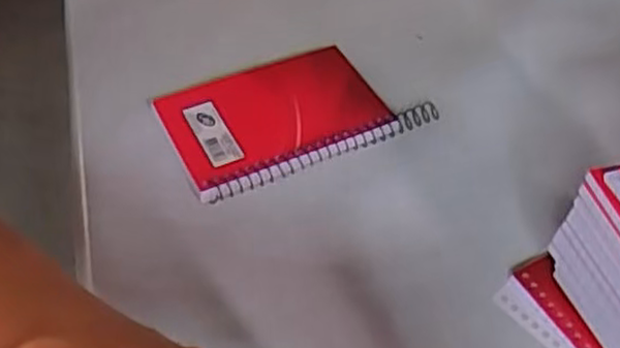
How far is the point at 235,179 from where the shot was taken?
417mm

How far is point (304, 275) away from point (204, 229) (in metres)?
0.060

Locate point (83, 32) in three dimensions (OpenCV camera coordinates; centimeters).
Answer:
(-15.8, -9.9, 51.1)

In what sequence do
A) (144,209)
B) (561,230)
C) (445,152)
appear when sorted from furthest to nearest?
(445,152) → (144,209) → (561,230)

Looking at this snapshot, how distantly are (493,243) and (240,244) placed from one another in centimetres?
13.8

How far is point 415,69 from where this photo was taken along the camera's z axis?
1.718 ft

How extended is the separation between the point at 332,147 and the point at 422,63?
5.02 inches

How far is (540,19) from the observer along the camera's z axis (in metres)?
0.540

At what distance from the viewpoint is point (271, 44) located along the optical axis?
49.7cm

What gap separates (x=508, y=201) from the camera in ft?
1.418

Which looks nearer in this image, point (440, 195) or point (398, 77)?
point (440, 195)

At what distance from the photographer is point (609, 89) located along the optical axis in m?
0.503

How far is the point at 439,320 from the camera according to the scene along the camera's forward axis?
38.2 cm

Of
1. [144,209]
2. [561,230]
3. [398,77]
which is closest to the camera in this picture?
[561,230]

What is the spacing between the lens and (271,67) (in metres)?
0.487

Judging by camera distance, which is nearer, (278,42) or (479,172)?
(479,172)

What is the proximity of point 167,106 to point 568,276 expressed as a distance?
0.248m

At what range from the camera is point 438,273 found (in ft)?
1.308

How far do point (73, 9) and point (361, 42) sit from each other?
206 mm

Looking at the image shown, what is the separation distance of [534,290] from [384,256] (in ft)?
0.257

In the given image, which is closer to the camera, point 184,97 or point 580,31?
point 184,97

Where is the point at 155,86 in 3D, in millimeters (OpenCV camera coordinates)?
(-97, -56, 465)

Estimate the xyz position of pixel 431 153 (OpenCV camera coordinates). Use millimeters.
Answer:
(74, -13, 454)
